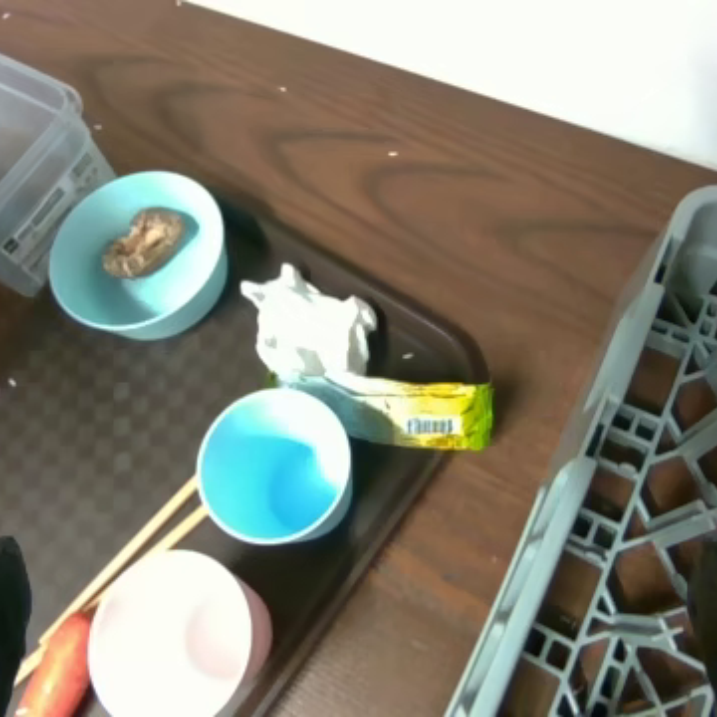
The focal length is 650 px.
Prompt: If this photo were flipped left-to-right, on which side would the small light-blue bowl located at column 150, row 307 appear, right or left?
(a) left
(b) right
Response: (b) right

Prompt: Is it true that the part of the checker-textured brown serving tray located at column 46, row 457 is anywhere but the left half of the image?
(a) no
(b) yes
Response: (a) no

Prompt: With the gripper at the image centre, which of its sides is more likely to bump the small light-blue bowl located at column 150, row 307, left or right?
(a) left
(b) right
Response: (a) left

